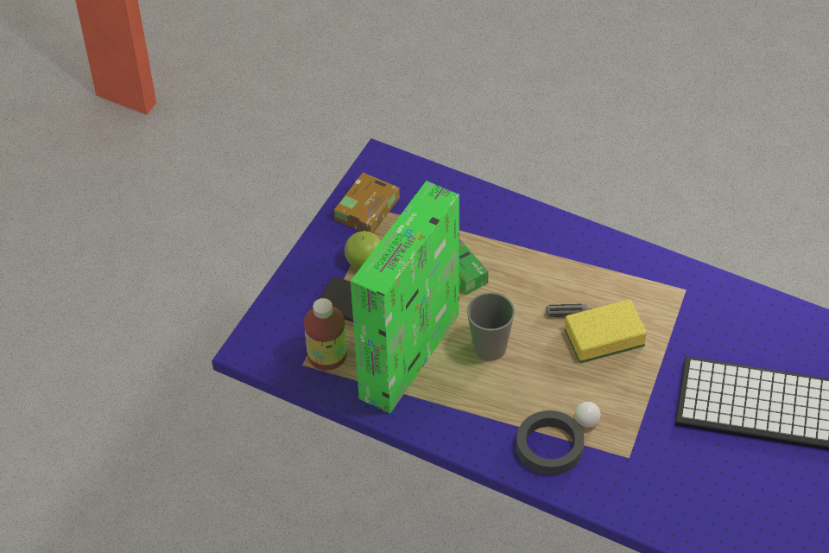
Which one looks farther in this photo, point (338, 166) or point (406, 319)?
point (338, 166)

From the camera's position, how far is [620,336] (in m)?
3.01

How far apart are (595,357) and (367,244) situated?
42.0 cm

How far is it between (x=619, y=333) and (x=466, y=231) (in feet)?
1.14

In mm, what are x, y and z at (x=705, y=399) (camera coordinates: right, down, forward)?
(458, 193, 2957)

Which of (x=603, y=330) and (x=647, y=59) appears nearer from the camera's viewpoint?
(x=603, y=330)

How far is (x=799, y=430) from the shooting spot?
2.92m

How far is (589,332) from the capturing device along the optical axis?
9.900ft

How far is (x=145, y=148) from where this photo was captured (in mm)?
4420

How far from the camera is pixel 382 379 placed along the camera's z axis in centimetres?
290.9

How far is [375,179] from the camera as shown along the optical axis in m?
3.24

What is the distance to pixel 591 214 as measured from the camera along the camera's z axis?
4268mm

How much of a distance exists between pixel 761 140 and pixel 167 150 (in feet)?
4.55

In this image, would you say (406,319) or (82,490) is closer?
(406,319)

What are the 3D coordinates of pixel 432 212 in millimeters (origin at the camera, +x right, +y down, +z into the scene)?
(27, -95, 2830)

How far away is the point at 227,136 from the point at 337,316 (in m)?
1.56

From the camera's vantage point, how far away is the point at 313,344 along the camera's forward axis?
2.98m
